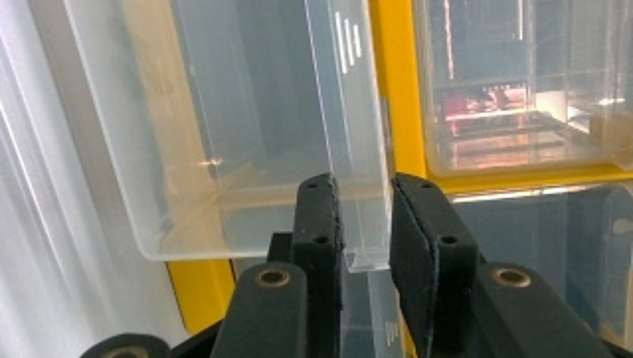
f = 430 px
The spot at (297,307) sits 6 centimetres from the camera.
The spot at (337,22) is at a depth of 8 centimetres.
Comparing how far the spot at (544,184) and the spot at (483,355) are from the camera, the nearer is the spot at (483,355).
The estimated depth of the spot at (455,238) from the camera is 7 centimetres.
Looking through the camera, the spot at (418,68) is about 16 centimetres away.
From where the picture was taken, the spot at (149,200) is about 15 centimetres away.
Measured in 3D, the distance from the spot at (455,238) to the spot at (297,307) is 3 centimetres.
